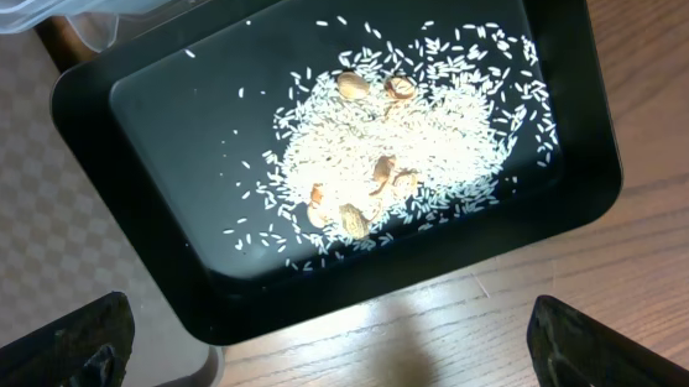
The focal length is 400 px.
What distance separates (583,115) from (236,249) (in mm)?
227

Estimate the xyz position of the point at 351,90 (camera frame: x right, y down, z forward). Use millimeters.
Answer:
(4, -61, 237)

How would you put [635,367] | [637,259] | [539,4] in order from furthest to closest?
[637,259], [539,4], [635,367]

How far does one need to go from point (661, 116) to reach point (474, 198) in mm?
120

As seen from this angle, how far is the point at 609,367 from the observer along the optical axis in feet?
0.237

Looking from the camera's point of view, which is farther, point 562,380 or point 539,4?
point 539,4

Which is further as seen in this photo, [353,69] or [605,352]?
[353,69]

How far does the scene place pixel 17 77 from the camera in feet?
0.762

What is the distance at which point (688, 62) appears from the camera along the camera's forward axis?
23.8cm

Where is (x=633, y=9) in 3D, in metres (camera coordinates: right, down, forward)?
(0.162, -0.103, 0.228)

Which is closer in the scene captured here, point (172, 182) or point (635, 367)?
point (635, 367)

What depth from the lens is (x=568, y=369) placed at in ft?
0.277

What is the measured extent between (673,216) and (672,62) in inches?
4.01

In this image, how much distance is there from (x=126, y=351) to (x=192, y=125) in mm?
176

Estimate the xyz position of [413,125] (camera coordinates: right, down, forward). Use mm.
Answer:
(42, -41, 245)

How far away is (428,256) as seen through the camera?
257 millimetres

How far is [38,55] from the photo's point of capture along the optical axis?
8.97 inches

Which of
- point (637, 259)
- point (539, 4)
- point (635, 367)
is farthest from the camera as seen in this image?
point (637, 259)

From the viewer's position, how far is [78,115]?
216mm

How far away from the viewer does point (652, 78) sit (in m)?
0.241

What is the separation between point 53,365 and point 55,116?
0.181m

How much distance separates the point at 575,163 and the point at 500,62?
0.258 ft

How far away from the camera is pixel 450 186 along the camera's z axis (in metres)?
0.260
